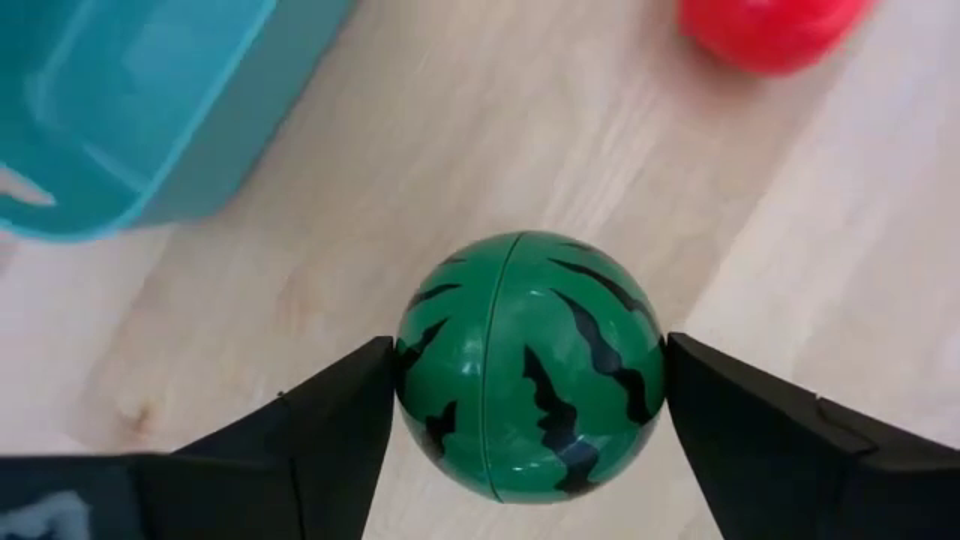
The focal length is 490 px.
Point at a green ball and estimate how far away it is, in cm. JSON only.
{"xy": [528, 360], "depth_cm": 8.9}
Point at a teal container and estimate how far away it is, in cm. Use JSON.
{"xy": [152, 84], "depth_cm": 18.0}
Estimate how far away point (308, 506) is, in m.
0.063
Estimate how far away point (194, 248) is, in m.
0.188
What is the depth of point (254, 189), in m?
0.187
